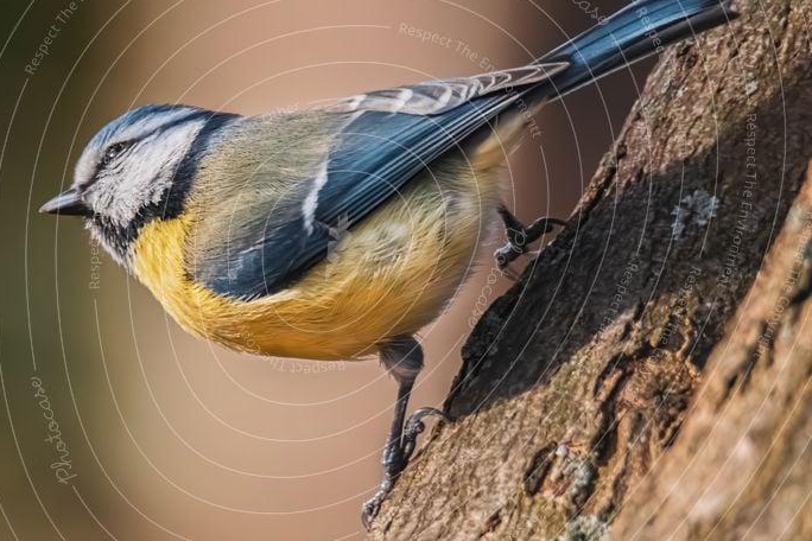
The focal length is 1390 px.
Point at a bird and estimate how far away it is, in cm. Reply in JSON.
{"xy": [349, 201], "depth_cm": 21.0}
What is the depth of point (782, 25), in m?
0.199
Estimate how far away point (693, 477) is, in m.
0.181
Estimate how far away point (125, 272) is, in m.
0.225
